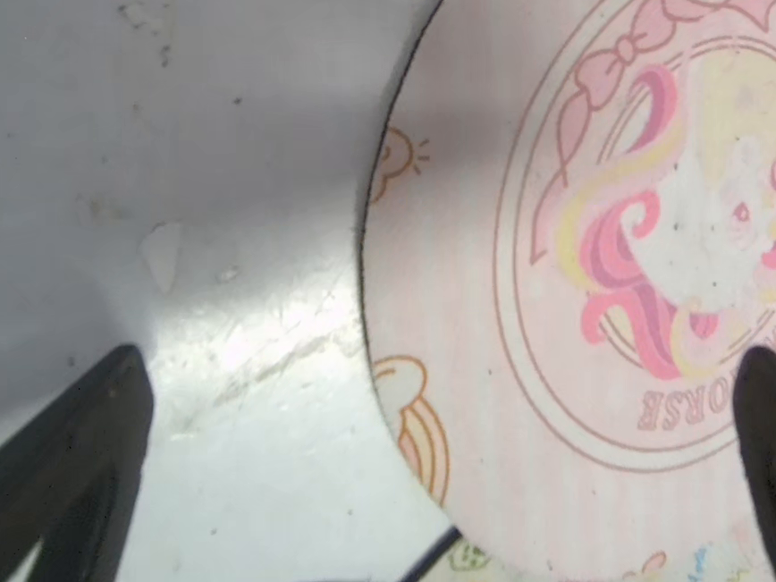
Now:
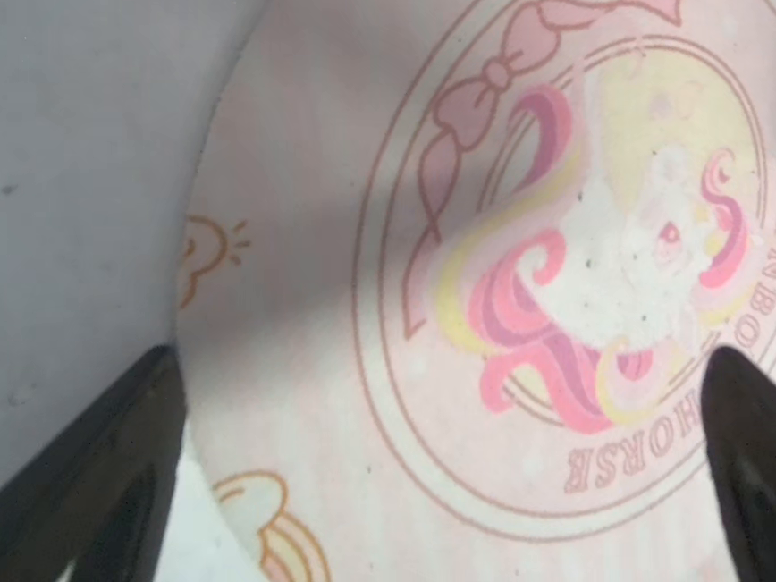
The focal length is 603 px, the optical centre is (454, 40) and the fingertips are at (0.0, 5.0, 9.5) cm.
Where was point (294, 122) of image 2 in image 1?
[473, 65]
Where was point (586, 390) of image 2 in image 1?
[663, 339]
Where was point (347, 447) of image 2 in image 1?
[475, 349]
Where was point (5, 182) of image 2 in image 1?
[245, 90]
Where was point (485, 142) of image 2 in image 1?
[609, 105]
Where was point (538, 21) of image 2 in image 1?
[661, 10]
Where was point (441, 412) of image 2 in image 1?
[549, 334]
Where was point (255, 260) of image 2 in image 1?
[430, 173]
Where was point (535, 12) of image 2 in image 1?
[659, 2]
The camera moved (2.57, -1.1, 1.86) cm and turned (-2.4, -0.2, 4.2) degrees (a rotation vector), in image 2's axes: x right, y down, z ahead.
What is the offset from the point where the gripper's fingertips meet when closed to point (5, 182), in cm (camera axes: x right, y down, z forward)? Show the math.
In image 1: (245, 90)
Lens distortion: small
Without the rotation = (245, 90) rotated by (2.4, 0.2, -4.2) degrees = (251, 80)
Parallax in x = 251 - 5 = 246 px
Pixels from centre = 251 - 454 = -203 px
Depth = (focal length * move right - pixels from centre * move ahead) / parallax = (603 * 2.57 - (-203) * 1.86) / 246 = (1549.71 - (-377.58)) / 246 = 1927.29 / 246 = 7.8 cm
Right of the camera: about -5.9 cm
Down from the camera: about 1.7 cm
From the fingertips = (right, down, depth) - fingertips = (-5.9, 1.7, 7.8) - (0.0, 5.0, 9.5) = (-5.9, -3.3, -1.7) cm
Between the fingers? no
